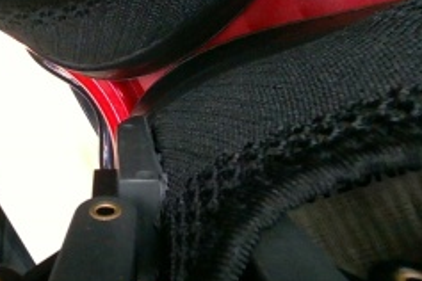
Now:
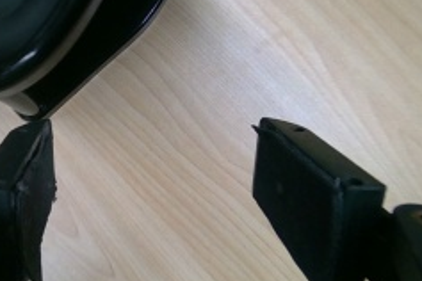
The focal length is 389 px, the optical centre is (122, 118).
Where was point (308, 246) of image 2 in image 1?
on the gripper
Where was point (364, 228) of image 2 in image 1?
on the gripper
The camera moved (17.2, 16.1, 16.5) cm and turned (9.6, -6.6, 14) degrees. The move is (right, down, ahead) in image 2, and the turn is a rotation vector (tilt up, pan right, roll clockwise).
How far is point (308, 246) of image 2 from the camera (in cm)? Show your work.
Same point in image 1: it moves with the camera, so can't triangulate
Depth by eye ≈ 8.0 cm
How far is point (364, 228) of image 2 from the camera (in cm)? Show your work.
Same point in image 1: it moves with the camera, so can't triangulate
Depth by eye ≈ 7.0 cm
